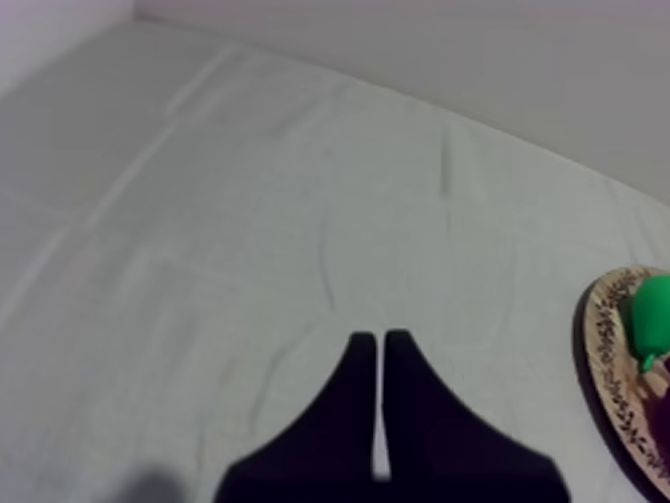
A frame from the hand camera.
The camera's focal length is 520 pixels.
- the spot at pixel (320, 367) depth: 0.329 m
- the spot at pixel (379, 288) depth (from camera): 0.393 m
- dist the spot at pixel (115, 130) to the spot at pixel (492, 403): 0.413 m
